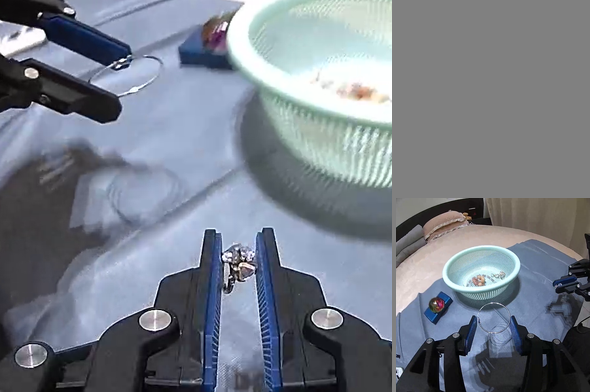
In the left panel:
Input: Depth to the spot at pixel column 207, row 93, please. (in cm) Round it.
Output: 33 centimeters
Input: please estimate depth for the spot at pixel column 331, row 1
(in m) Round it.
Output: 0.29 meters
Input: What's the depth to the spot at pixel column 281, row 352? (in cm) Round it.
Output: 8 centimeters
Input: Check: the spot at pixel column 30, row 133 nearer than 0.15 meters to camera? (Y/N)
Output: N
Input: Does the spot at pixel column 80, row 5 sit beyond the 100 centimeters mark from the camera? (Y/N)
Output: N
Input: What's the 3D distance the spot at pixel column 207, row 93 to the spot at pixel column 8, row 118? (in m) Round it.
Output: 0.19 meters
